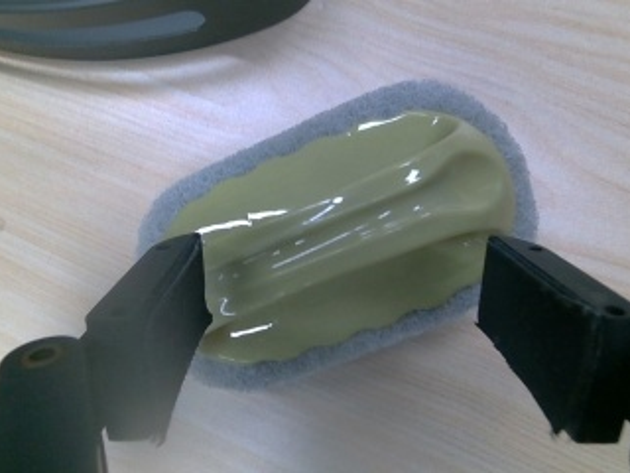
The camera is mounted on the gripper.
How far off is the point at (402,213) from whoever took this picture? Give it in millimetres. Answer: 116 millimetres.
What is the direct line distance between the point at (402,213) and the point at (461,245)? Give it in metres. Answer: Best guess: 0.026 metres.
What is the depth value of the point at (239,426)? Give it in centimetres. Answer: Estimated at 17.1 centimetres.
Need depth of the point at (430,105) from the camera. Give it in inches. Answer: It's 6.2 inches away.
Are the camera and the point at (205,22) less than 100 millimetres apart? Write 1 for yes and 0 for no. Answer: 0
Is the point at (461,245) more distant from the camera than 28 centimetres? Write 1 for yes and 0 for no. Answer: 0
